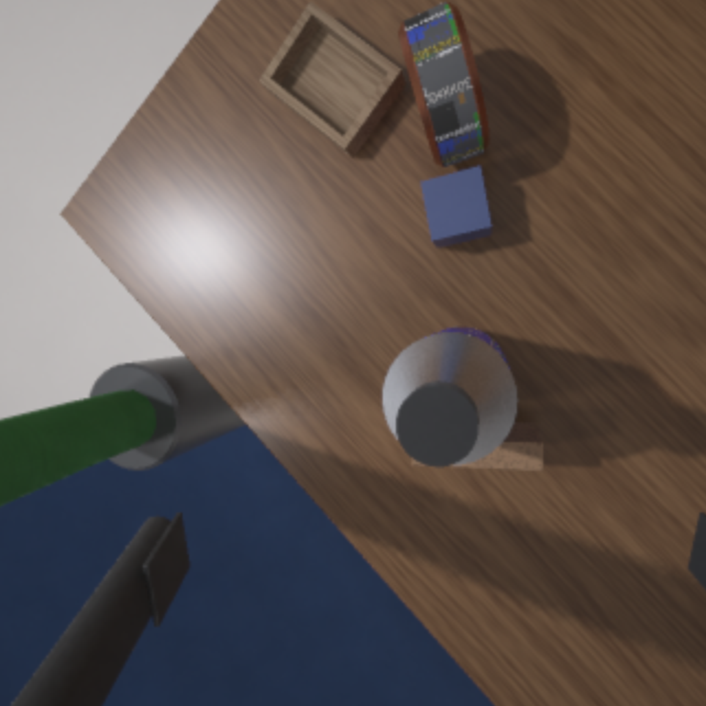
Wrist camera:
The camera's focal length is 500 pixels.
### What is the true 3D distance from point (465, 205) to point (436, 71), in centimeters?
8

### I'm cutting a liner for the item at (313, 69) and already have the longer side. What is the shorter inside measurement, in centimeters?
5

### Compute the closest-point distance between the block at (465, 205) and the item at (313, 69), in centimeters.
6

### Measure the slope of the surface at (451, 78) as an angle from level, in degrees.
17

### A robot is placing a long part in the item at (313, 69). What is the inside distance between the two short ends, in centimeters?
7

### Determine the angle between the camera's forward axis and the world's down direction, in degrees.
15

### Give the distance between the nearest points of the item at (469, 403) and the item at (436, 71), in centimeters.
10

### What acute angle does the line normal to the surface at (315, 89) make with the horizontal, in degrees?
90

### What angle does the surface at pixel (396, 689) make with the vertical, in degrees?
0

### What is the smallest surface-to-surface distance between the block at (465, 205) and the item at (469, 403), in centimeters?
6

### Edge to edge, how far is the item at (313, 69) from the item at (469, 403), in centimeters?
14

